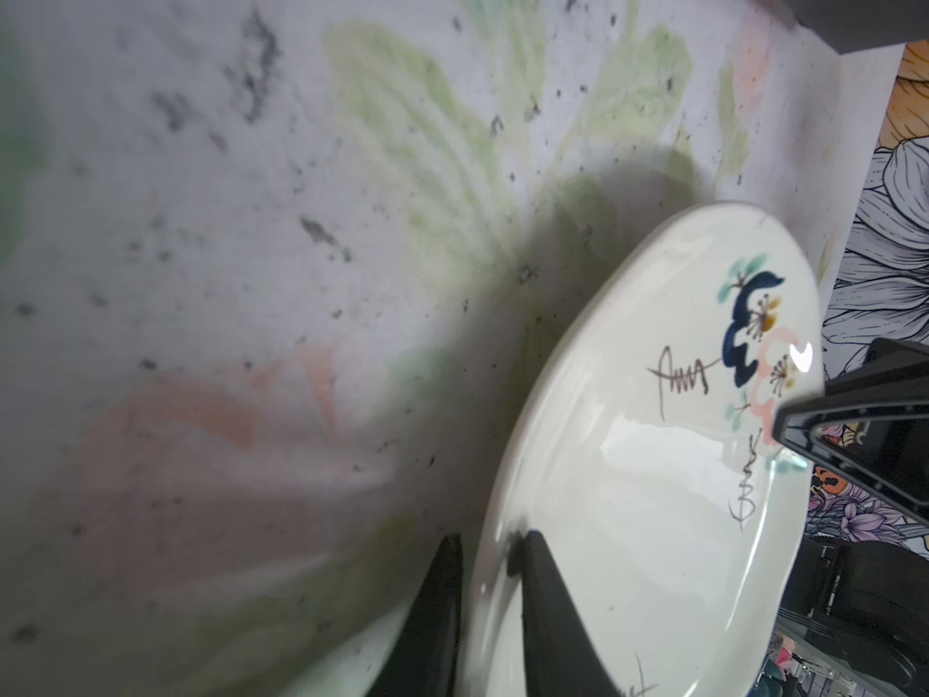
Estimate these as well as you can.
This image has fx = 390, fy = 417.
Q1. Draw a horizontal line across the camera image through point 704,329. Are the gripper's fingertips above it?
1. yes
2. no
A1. 2.

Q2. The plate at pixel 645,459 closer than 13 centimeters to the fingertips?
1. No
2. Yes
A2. 2.

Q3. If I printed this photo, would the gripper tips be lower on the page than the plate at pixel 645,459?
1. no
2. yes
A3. 2.

